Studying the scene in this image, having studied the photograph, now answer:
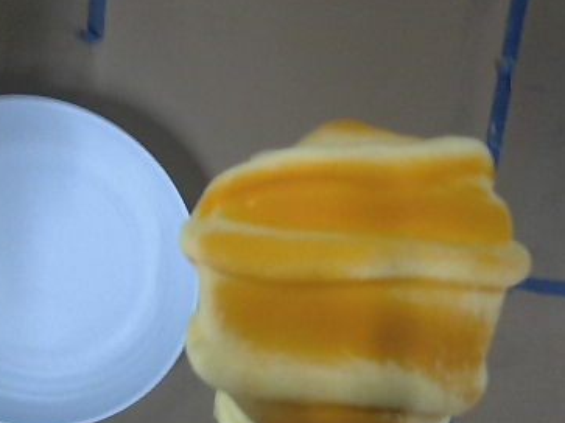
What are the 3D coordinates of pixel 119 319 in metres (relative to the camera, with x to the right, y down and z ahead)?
(-0.103, 0.068, 0.456)

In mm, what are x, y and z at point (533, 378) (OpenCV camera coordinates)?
(163, 109, 472)

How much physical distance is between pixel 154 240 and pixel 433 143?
1.074 ft

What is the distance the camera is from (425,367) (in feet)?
0.424

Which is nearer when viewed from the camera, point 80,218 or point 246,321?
point 246,321

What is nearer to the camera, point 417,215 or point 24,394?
point 417,215

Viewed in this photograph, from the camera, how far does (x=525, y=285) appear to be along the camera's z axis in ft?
1.506

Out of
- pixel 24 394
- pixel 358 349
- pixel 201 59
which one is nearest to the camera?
pixel 358 349

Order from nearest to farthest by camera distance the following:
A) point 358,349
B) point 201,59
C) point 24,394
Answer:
point 358,349 → point 201,59 → point 24,394

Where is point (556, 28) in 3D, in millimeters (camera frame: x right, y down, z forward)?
(161, -108, 428)

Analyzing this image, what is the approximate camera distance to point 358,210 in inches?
5.08

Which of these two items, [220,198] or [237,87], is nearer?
[220,198]

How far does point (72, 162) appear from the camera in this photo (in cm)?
43.4

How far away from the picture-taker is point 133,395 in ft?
1.458

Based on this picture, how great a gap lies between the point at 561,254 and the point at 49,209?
0.319 m

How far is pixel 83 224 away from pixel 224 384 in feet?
1.094

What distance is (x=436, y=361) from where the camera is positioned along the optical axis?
0.426ft

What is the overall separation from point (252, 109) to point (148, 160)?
2.72 inches

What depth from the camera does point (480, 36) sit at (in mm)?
428

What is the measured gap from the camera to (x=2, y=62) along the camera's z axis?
0.425 metres

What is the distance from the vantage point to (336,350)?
127 millimetres

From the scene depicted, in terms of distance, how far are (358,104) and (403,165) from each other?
308mm
